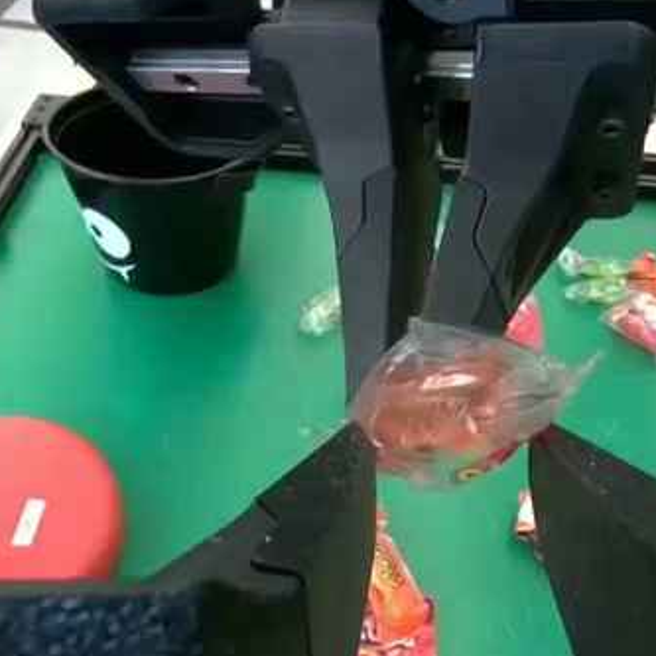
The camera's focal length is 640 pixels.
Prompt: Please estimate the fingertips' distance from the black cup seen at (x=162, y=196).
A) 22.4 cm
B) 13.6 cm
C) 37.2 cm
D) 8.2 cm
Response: C

